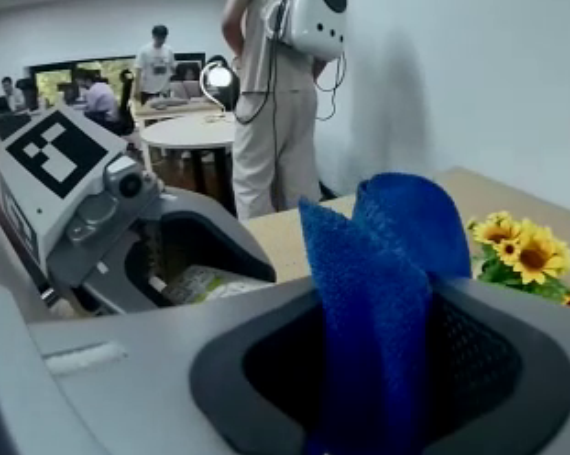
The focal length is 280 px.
So how far away from us is the spot at pixel (x=193, y=21) in this picture?
Answer: 398.4 cm
So how far away from us is the cloth located at (x=378, y=325) in this picture?
Answer: 9.3 cm
So how far away from us is the spot at pixel (x=514, y=246) in this picture?
Answer: 29.0 cm
So how far away from us is the spot at pixel (x=319, y=309) in this picture?
Answer: 9.6 cm
So how far away from us is the spot at pixel (x=156, y=134) in this picture?
Answer: 160.1 cm
So how far away from us is the spot at pixel (x=365, y=85) in this picture?
Answer: 134.2 cm
